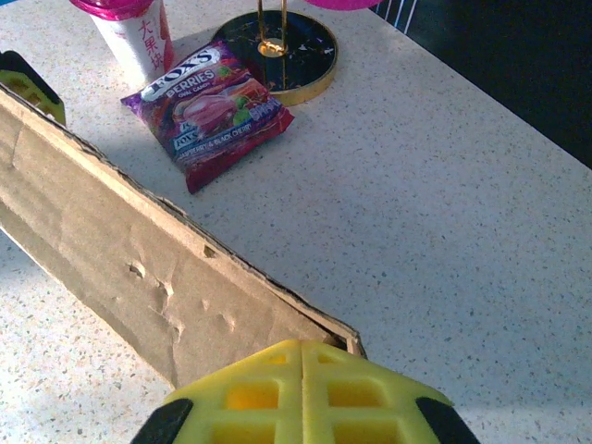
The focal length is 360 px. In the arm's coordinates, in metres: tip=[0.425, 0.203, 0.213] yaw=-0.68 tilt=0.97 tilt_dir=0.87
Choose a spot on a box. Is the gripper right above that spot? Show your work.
Box: at (190, 304)
Spot straight below the gripper: (291, 405)
Offset right in the picture ~ -0.041 m
Offset up in the picture ~ 0.025 m
Picture right, in the arm's axes = (cos(yaw), sin(yaw)) = (cos(-0.68), sin(-0.68)) = (0.778, -0.629)
Picture up, in the arm's axes = (-sin(yaw), cos(yaw)) = (0.629, 0.778)
Move = offset right * picture right + offset up * picture up = -0.041 * (0.778, -0.629) + 0.025 * (0.629, 0.778) = (-0.016, 0.045) m
New position = tip + move = (0.425, 0.203) + (-0.016, 0.045) = (0.409, 0.248) m
Length of the move = sqrt((-0.016)**2 + 0.045**2) = 0.048 m
Lined up (within 0.02 m)? 0.048 >= 0.02, so no
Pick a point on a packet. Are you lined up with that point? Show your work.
Packet: at (206, 110)
Spot straight below the gripper: (291, 405)
Offset right in the picture ~ -0.084 m
Offset up in the picture ~ 0.252 m
Picture right, in the arm's axes = (cos(yaw), sin(yaw)) = (cos(-0.68), sin(-0.68)) = (0.778, -0.629)
Picture up, in the arm's axes = (-sin(yaw), cos(yaw)) = (0.629, 0.778)
Move = offset right * picture right + offset up * picture up = -0.084 * (0.778, -0.629) + 0.252 * (0.629, 0.778) = (0.093, 0.249) m
New position = tip + move = (0.425, 0.203) + (0.093, 0.249) = (0.518, 0.452) m
Length of the move = sqrt(0.093**2 + 0.249**2) = 0.266 m
Lined up (within 0.02 m)? 0.266 >= 0.02, so no
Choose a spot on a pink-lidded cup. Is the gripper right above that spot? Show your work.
Pink-lidded cup: at (132, 27)
Spot straight below the gripper: (291, 405)
Offset right in the picture ~ -0.161 m
Offset up in the picture ~ 0.329 m
Picture right, in the arm's axes = (cos(yaw), sin(yaw)) = (cos(-0.68), sin(-0.68)) = (0.778, -0.629)
Picture up, in the arm's axes = (-sin(yaw), cos(yaw)) = (0.629, 0.778)
Move = offset right * picture right + offset up * picture up = -0.161 * (0.778, -0.629) + 0.329 * (0.629, 0.778) = (0.082, 0.357) m
New position = tip + move = (0.425, 0.203) + (0.082, 0.357) = (0.507, 0.560) m
Length of the move = sqrt(0.082**2 + 0.357**2) = 0.366 m
Lined up (within 0.02 m)? 0.366 >= 0.02, so no
